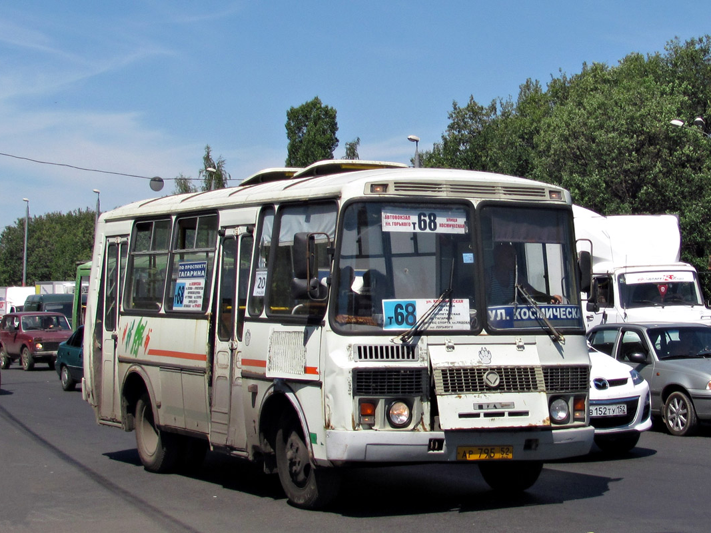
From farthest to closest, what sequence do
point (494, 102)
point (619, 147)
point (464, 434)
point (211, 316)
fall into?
point (494, 102)
point (619, 147)
point (211, 316)
point (464, 434)

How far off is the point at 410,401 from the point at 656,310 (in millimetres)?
14127

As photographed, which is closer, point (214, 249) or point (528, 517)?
point (528, 517)

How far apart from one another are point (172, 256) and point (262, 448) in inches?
109

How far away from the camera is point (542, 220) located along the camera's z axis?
26.4ft

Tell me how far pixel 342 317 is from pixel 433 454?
1258mm

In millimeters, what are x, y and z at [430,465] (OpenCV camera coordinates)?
(862, 2276, 10775)

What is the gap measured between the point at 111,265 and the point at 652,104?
108 ft

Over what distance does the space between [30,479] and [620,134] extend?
111ft

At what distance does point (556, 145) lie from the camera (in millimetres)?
42187

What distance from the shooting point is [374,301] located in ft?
24.1

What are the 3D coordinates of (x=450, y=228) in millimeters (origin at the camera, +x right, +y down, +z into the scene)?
(766, -310, 7624)

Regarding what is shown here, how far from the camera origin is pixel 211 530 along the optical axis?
287 inches

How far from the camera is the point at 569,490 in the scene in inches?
349

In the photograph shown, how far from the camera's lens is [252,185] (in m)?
9.80

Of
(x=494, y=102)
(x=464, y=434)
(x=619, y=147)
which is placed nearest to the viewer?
(x=464, y=434)

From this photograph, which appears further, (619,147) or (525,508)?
(619,147)

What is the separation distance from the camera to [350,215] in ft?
24.5

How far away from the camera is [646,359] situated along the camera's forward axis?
1381cm

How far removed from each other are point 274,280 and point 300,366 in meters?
0.96

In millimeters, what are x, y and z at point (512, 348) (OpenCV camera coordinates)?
(1260, 660, 7542)

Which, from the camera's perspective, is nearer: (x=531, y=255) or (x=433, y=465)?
(x=531, y=255)

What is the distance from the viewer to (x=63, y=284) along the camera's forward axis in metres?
54.4
